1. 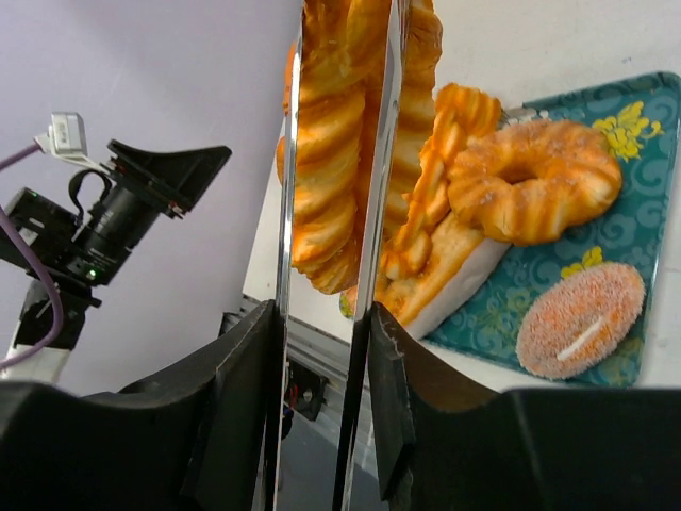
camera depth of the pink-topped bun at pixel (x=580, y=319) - 30.8 cm
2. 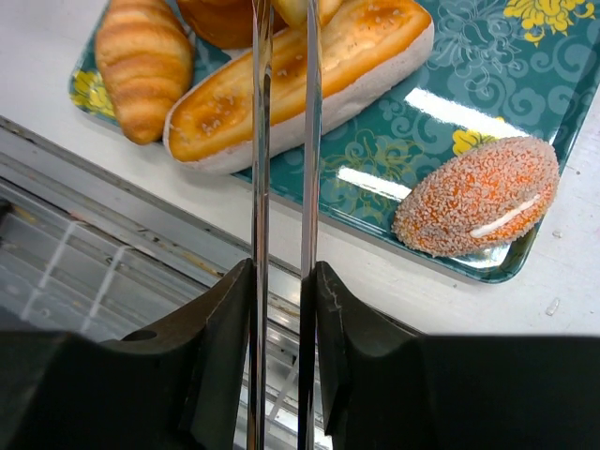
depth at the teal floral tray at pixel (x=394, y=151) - 27.7 cm
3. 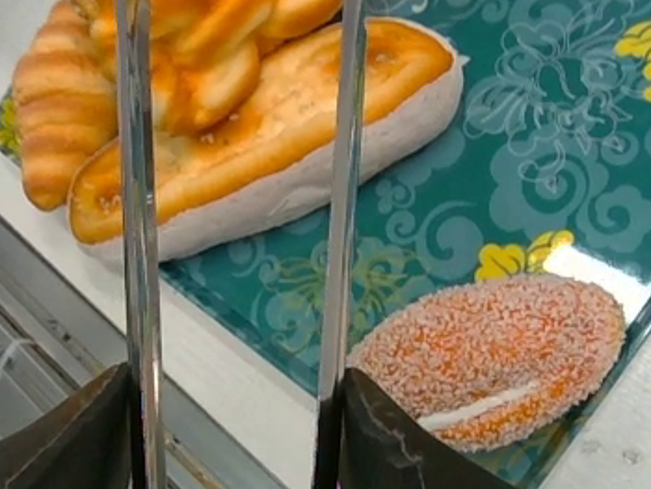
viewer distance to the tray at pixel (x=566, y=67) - 33.7 cm
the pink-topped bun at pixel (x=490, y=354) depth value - 26.7 cm
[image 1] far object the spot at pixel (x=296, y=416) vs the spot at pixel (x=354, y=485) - the spot at pixel (x=296, y=416)
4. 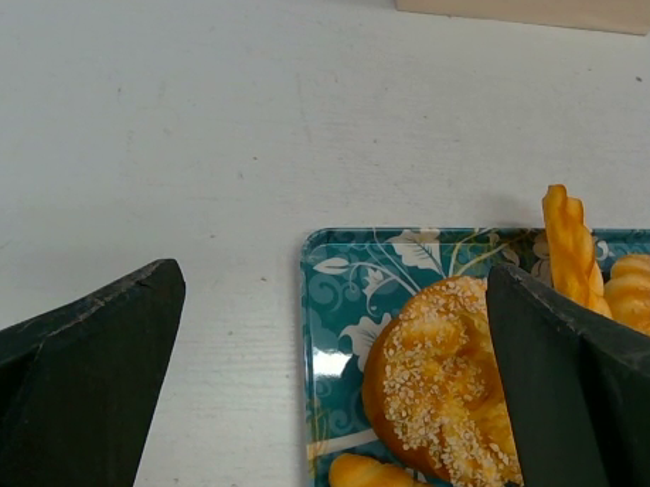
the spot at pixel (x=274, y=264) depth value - 39.9 cm
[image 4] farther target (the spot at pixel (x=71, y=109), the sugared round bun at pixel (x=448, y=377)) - the spot at pixel (x=71, y=109)
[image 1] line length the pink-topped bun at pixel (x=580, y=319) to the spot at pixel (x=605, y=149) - 15.0 cm
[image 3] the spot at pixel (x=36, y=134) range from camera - 38.5 cm
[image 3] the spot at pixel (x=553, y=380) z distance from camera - 26.8 cm
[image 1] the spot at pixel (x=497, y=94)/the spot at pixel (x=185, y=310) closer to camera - the spot at pixel (x=497, y=94)
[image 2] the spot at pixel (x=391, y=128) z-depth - 27.9 cm
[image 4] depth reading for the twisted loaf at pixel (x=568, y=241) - 36.4 cm
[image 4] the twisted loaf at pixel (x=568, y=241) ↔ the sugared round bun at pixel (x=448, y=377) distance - 13.0 cm
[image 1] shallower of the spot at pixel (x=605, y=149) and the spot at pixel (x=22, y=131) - the spot at pixel (x=605, y=149)
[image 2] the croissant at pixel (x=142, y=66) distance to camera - 25.8 cm
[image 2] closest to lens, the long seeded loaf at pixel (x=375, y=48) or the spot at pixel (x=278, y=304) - the long seeded loaf at pixel (x=375, y=48)
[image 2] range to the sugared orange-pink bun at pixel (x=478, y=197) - 21.6 cm
